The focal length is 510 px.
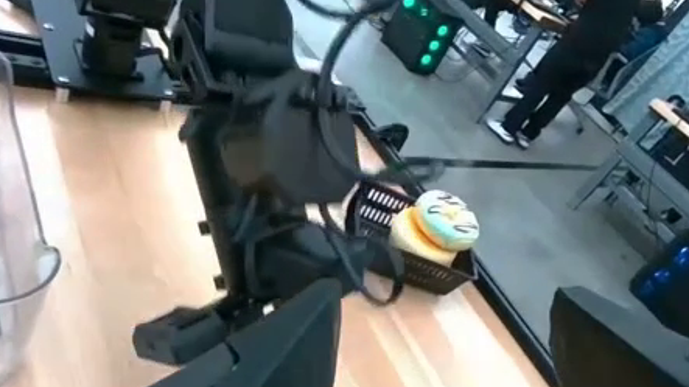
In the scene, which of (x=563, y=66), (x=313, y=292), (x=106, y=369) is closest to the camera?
(x=313, y=292)

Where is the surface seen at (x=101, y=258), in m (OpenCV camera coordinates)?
(-0.203, 0.056, 0.451)

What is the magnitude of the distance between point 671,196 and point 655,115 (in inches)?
19.53

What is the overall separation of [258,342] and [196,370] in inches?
0.40

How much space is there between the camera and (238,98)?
30.0 cm

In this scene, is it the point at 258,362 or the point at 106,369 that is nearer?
the point at 258,362

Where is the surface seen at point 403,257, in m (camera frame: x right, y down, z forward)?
(0.067, 0.071, 0.560)

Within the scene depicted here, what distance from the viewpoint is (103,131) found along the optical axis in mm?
572

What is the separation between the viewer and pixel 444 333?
55.4cm

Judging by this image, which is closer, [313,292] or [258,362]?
[258,362]

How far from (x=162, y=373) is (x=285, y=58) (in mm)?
252

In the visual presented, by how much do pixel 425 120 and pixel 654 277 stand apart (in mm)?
1586

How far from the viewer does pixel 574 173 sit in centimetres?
359.1

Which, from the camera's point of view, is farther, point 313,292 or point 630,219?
point 630,219

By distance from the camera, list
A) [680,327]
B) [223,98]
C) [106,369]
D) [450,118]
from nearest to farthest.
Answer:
[223,98] < [106,369] < [680,327] < [450,118]

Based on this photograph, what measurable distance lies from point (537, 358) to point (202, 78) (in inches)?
19.34

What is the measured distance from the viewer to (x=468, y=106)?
3598 mm

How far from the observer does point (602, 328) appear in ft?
0.253

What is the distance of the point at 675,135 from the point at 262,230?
3.332 metres

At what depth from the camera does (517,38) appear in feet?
10.927

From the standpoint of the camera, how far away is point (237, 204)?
0.307 meters

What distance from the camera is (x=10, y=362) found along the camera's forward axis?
359 mm

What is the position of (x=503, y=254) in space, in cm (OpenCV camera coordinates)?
(76.8, 29.2, 236.3)
